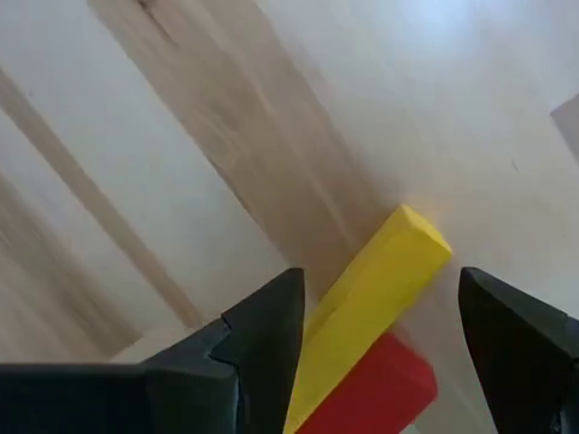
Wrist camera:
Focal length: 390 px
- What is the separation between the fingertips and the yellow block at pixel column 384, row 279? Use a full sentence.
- From the end effector fingertips to the yellow block at pixel column 384, row 279 it is 0.008m.
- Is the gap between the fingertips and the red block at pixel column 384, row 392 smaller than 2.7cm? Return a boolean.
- False
